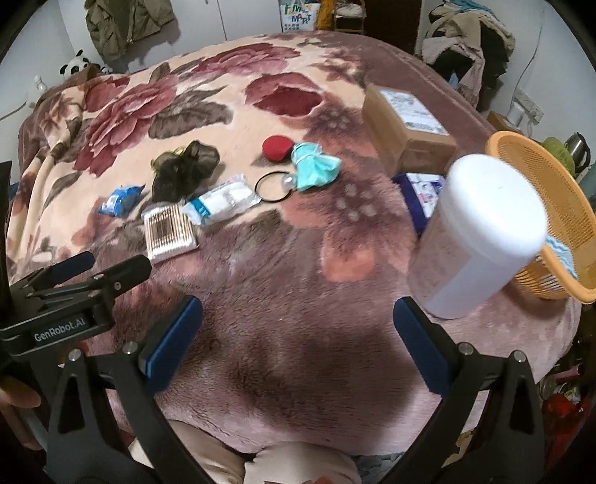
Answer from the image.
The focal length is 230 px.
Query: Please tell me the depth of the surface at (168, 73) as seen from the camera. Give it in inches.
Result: 26.6
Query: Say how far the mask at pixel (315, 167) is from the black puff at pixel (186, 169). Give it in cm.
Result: 16.8
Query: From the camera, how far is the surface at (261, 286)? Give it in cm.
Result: 24.2
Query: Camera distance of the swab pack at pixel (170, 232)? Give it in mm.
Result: 260
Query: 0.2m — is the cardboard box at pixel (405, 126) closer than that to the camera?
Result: no
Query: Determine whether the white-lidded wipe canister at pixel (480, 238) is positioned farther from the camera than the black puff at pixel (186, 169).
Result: no
